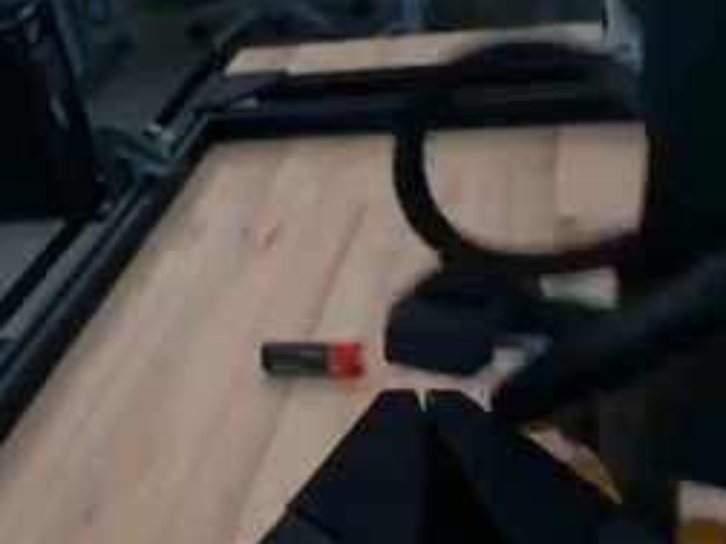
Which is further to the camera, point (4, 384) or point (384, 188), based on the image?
point (384, 188)

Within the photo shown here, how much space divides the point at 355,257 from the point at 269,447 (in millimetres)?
150

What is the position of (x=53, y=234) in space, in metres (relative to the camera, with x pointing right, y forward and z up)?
(-0.810, 2.405, 0.098)

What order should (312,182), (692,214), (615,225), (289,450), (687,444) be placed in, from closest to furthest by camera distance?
(692,214)
(687,444)
(289,450)
(615,225)
(312,182)

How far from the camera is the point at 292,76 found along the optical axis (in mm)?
737

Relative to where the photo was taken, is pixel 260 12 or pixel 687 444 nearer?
pixel 687 444

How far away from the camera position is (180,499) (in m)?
0.39

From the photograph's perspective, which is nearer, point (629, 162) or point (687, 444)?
point (687, 444)

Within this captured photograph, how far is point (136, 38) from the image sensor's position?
3.52 metres

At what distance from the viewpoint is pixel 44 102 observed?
92.31 inches

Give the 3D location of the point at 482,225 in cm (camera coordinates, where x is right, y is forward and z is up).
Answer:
(6.8, 53.7, 2.6)

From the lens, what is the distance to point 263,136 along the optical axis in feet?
2.23

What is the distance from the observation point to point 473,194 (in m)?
0.57

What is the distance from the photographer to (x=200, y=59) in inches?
127.60

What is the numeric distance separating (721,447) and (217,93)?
0.59 meters

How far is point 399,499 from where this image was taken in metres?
0.08

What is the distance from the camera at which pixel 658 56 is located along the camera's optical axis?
5.85 inches

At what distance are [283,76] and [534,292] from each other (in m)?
0.52

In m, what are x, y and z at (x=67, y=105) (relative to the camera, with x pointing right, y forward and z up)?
(-0.784, 2.441, 0.443)

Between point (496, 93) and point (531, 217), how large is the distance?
142 millimetres

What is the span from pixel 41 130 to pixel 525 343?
2.33 metres

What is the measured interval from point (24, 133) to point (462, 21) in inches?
55.05

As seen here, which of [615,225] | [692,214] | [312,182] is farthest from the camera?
[312,182]
